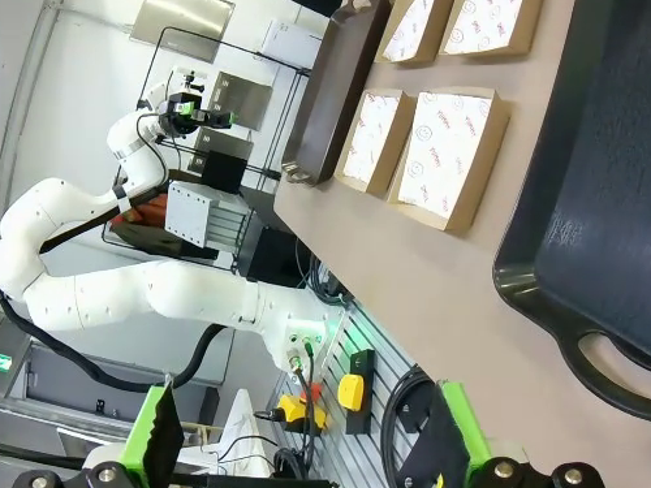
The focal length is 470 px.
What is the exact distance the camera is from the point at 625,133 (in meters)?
0.292

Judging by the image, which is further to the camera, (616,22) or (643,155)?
(616,22)

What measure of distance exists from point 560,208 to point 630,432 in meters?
0.178

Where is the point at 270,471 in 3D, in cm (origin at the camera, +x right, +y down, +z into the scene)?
(-11.8, 50.6, 96.2)

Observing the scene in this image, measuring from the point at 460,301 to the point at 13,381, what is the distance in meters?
4.456

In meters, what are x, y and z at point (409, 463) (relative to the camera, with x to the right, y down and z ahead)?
(0.124, 0.312, 0.619)

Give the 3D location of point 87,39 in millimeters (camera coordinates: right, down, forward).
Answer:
(-2057, -1832, 3533)

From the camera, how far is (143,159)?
3.240 ft

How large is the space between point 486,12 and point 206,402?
4956mm

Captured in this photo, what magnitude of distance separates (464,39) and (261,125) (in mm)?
3803

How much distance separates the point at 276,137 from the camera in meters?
4.200

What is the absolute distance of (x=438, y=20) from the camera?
0.573m

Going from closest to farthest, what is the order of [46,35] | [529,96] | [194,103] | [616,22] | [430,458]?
1. [616,22]
2. [529,96]
3. [430,458]
4. [194,103]
5. [46,35]

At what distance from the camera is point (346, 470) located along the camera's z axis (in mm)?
774

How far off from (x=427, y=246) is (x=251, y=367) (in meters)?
3.642

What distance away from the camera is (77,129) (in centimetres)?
370.2

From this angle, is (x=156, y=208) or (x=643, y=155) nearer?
(x=643, y=155)

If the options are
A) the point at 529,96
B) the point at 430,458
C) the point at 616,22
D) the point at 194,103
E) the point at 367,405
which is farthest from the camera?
the point at 194,103

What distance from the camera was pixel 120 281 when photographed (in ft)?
2.830

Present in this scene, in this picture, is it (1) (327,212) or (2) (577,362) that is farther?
(1) (327,212)

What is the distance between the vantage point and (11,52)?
2.816m

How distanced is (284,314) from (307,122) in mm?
423

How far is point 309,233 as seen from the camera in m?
0.856
